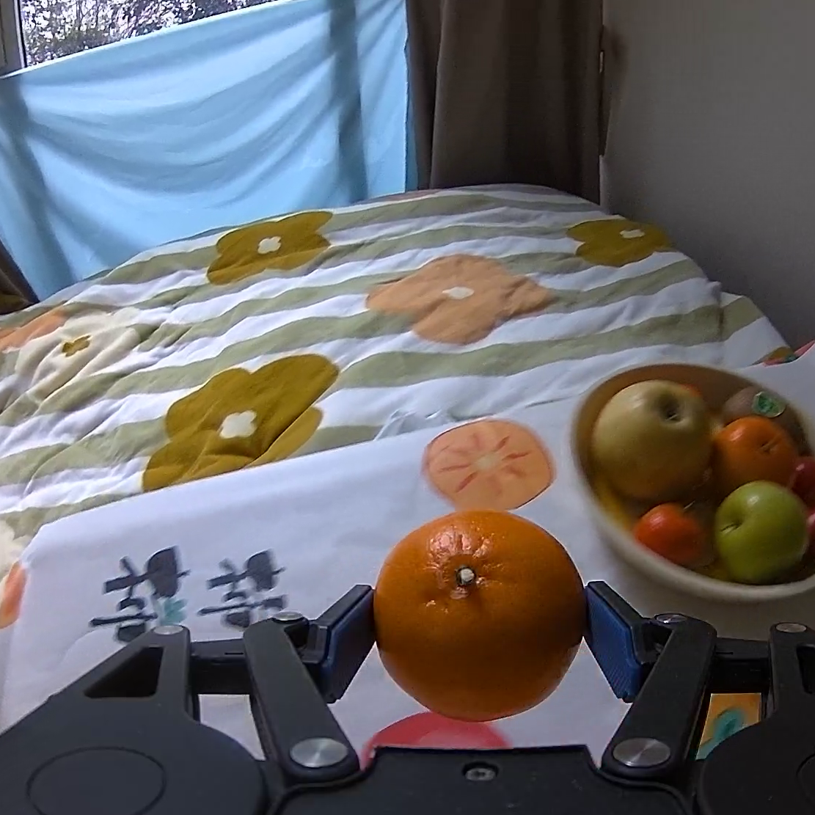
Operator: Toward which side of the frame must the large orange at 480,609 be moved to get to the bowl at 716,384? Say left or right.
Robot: right
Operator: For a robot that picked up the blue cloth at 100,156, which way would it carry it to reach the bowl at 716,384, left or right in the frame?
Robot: right
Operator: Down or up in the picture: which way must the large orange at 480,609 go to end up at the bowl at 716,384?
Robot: up
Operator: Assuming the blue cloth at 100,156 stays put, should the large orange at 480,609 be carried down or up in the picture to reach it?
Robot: up
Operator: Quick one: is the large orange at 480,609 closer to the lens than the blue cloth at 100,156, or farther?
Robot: closer
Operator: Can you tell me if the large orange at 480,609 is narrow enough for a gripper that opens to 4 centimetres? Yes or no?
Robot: No.
